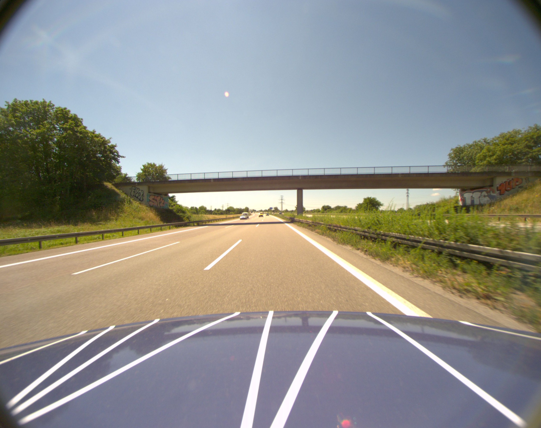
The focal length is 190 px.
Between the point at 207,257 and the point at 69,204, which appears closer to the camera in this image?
the point at 207,257

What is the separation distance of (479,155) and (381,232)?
46066 mm

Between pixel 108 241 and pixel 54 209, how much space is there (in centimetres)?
1925

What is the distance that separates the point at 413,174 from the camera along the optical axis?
26786mm

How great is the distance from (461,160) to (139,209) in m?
66.8

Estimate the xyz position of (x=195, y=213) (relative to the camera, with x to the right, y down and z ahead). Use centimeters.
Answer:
(-1842, -52, 4618)

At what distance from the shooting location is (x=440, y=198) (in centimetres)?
3658

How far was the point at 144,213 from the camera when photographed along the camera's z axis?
28918 millimetres

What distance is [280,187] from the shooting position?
31.5 m

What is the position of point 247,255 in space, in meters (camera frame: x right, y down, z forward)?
(-0.99, 1.58, 7.67)

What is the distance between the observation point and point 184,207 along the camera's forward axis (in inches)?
1571

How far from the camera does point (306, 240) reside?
442 inches

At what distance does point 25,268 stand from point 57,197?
99.7 feet

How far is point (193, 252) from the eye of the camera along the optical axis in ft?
28.6

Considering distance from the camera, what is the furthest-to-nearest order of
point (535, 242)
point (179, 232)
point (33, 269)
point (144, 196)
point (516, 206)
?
1. point (144, 196)
2. point (516, 206)
3. point (179, 232)
4. point (33, 269)
5. point (535, 242)

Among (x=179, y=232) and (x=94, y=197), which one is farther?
(x=94, y=197)

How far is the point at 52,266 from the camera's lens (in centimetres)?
705

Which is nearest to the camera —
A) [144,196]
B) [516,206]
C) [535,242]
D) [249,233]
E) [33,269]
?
[535,242]

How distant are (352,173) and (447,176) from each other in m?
12.5

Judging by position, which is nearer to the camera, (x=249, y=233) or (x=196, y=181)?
(x=249, y=233)

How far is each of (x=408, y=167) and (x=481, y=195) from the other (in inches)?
468

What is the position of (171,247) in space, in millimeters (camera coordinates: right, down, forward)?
(-5343, 1701, 10168)

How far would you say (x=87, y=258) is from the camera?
8.32m
